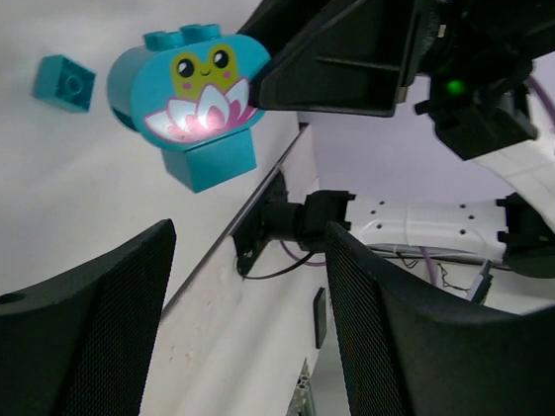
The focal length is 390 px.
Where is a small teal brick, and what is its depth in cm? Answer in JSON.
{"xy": [64, 84], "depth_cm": 27.0}
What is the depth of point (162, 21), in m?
0.394
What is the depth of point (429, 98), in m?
0.292
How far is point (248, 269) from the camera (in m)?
0.588
